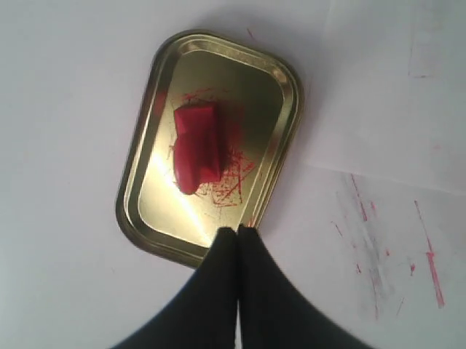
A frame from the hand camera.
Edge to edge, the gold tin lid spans 3.4 in.
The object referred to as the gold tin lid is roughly 5.4 in long.
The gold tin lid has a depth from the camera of 7.8 in.
